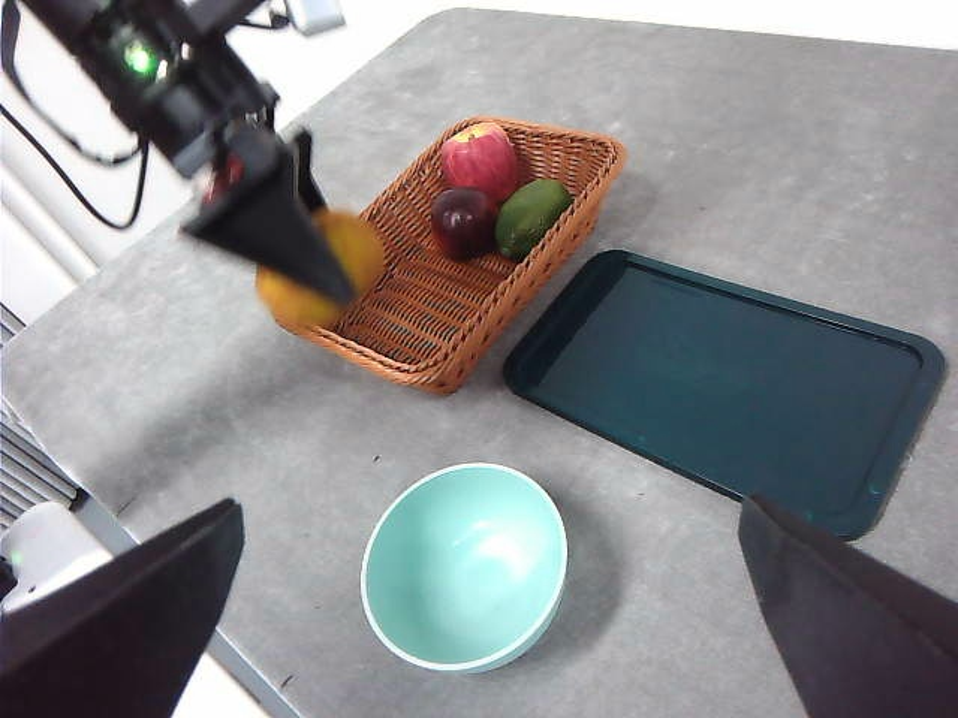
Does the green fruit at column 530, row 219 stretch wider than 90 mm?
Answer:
no
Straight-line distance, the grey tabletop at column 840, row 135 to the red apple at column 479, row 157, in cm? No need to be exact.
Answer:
That's roughly 32 cm.
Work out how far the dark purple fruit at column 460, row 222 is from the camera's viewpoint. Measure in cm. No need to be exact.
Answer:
The depth is 57 cm.
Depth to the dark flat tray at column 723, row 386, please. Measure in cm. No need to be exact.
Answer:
47 cm.
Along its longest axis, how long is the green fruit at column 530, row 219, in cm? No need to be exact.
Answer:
It's about 8 cm long.
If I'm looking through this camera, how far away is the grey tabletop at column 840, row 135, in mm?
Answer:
606 mm from the camera.
